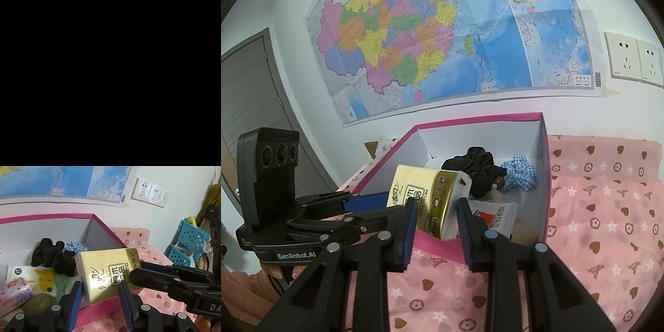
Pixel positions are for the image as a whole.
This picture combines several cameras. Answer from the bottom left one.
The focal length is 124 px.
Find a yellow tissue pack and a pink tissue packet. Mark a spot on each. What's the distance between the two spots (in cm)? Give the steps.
Yellow tissue pack: at (109, 272), depth ~ 12.5 cm
Pink tissue packet: at (13, 296), depth ~ 14.0 cm
Gap across the image ~ 14.4 cm
Depth gap = 14.0 - 12.5 = 1.5 cm
Total distance = sqrt(gap across the image**2 + depth gap**2) = sqrt(14.4**2 + 1.5**2) = 14.5 cm
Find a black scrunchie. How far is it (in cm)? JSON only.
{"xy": [54, 256], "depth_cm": 24.2}
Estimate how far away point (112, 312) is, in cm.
24.7
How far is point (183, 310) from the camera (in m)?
0.280
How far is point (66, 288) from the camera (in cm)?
22.1
